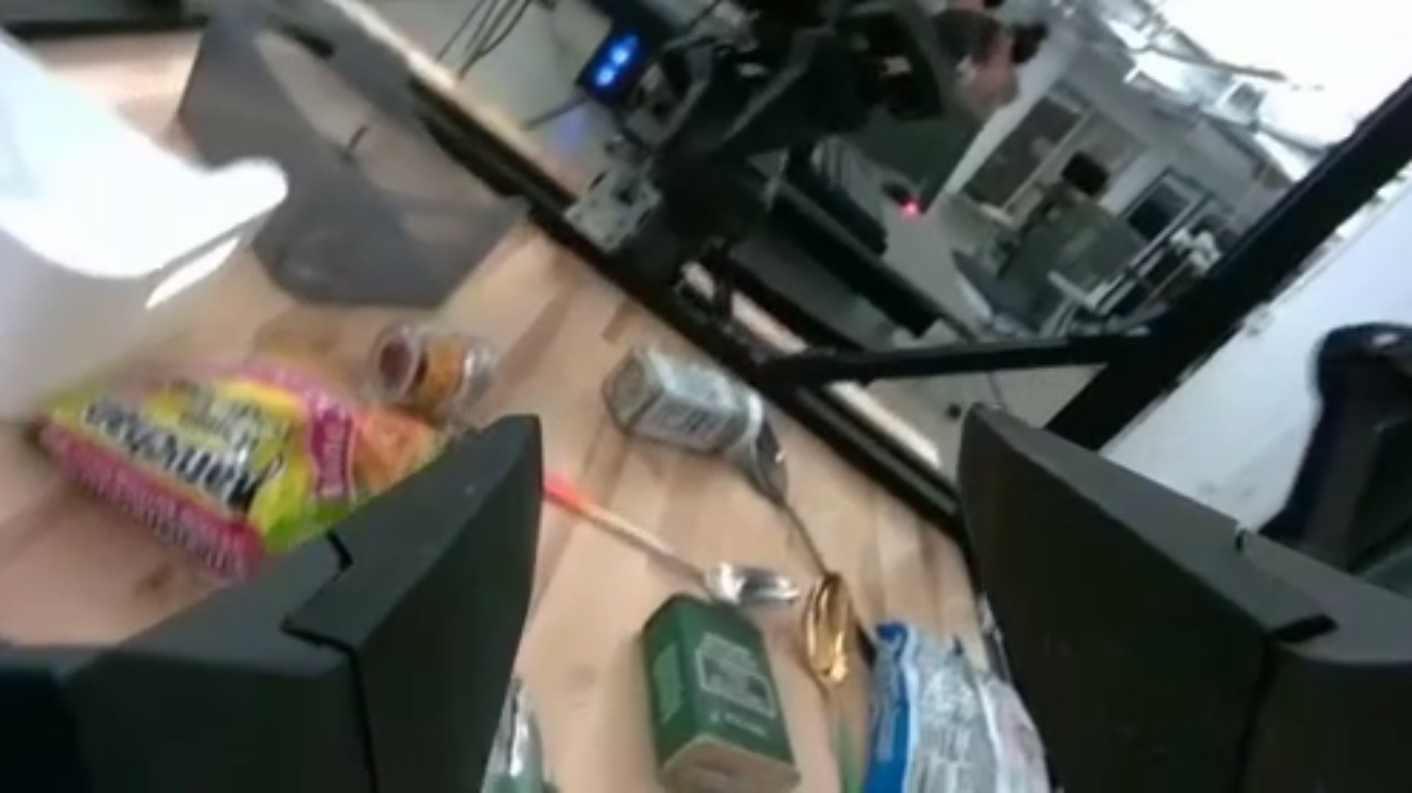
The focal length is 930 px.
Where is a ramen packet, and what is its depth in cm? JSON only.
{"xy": [238, 452], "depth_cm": 31.4}
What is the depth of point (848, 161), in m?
1.503
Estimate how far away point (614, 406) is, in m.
0.608
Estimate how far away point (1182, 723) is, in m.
0.068
